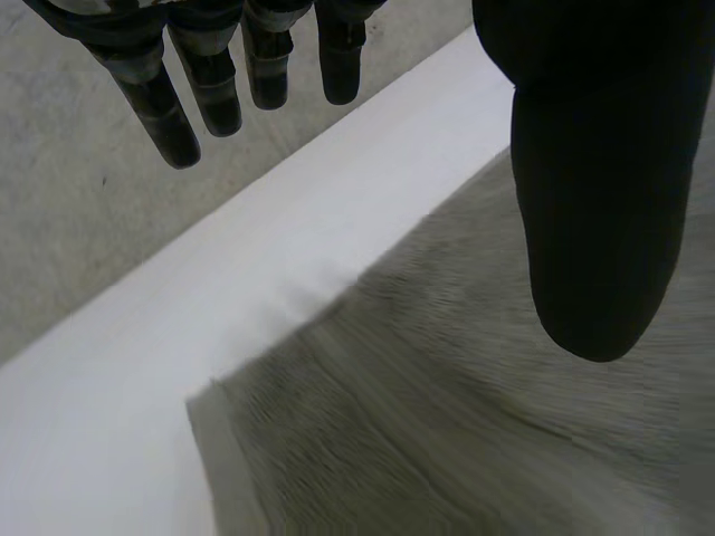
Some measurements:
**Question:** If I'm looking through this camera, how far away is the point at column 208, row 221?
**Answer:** 21.6 in.

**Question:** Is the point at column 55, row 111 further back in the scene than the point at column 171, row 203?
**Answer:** Nope.

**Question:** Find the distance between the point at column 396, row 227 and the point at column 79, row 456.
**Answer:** 11.2 in.

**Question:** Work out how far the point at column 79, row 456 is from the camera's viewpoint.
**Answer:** 11.7 in.

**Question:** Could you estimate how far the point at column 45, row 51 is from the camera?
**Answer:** 17.4 in.

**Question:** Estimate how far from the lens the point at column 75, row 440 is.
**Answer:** 12.2 in.

